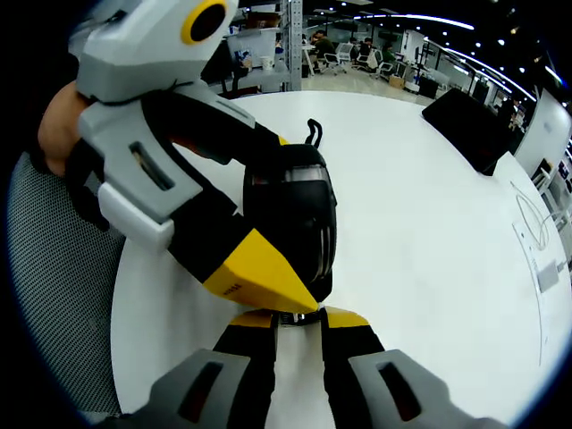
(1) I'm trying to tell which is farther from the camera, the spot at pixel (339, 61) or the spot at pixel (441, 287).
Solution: the spot at pixel (339, 61)
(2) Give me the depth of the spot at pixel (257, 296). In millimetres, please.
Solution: 68mm
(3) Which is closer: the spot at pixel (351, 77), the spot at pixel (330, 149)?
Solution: the spot at pixel (330, 149)
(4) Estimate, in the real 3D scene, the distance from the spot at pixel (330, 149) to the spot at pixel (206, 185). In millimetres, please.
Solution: 204mm
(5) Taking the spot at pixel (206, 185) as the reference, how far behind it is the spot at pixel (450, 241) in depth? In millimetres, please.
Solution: 86mm
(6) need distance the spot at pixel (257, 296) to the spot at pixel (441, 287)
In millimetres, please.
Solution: 161mm
